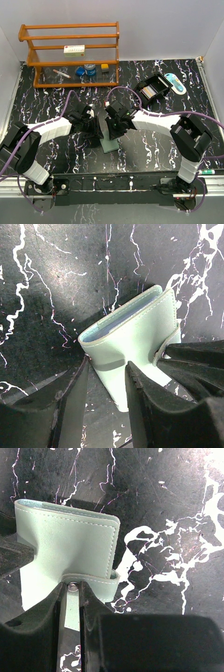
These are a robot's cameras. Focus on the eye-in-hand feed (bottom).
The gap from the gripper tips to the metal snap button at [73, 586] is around 0.4 centimetres.
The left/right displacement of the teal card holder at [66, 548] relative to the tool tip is 0.3 centimetres to the left.
